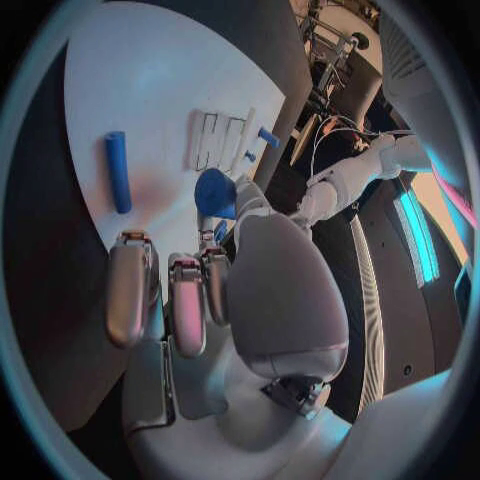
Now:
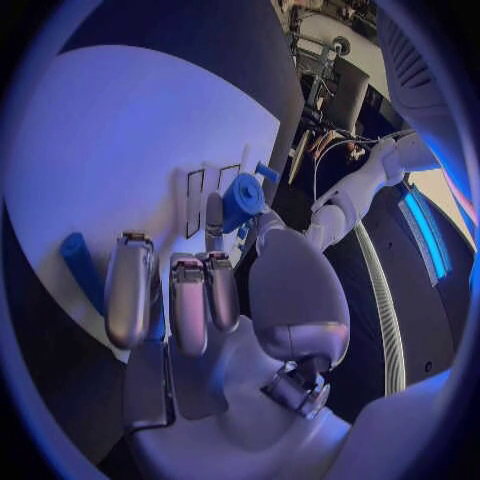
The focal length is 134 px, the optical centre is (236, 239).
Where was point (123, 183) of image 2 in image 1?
[157, 107]
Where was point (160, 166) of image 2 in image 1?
[185, 103]
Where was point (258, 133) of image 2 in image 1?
[263, 100]
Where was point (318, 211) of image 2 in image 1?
[313, 186]
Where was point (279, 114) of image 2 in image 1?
[285, 89]
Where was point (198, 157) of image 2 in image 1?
[213, 106]
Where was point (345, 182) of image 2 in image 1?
[341, 165]
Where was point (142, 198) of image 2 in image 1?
[168, 124]
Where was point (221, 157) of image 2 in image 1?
[230, 111]
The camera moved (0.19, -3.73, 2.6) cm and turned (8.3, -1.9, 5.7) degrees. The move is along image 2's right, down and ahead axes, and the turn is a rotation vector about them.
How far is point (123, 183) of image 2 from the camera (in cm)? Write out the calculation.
Match in image 1: (157, 107)
Lens distortion: too large to triangulate
Depth ≈ 6.2 cm
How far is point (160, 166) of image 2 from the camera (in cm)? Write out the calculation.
Match in image 1: (185, 103)
Lens distortion: too large to triangulate
Depth ≈ 8.1 cm
